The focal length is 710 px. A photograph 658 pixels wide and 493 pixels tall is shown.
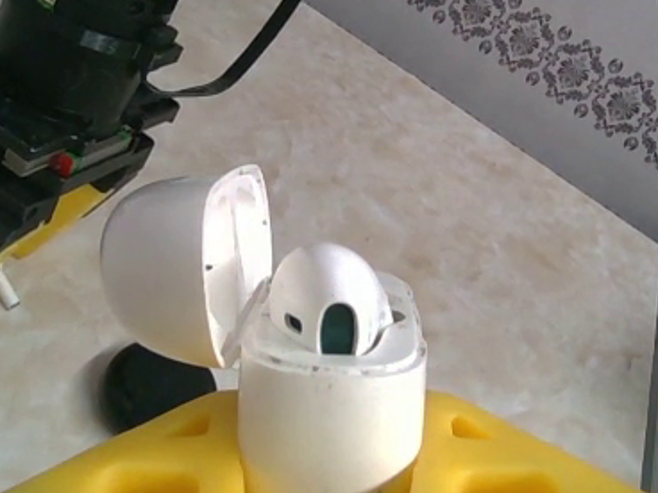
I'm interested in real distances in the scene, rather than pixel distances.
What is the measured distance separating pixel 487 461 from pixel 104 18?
0.209m

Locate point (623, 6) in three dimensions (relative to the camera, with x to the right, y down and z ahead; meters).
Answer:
(0.284, -0.232, 0.660)

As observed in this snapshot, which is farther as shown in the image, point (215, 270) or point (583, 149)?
point (583, 149)

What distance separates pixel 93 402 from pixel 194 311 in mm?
245

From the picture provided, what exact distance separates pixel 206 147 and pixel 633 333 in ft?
1.117

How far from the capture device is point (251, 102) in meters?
0.528

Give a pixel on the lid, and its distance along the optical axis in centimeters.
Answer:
(177,268), 7.3 centimeters

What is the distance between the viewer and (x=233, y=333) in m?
0.079

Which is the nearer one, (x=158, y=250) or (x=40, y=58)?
(x=158, y=250)

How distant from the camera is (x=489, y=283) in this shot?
19.42 inches

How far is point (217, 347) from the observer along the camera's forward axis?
77 millimetres

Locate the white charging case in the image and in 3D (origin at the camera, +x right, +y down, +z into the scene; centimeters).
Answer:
[331,426], at (0.0, 1.7, 6.9)

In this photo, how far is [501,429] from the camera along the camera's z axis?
8.1 cm

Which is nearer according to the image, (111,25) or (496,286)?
(111,25)

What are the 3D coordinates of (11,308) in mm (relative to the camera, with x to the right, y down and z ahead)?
(-139, 27, 308)

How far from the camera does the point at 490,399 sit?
40.9 cm

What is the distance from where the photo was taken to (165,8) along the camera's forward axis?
245mm

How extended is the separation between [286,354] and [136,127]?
23.9 centimetres

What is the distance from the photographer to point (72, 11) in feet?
0.752
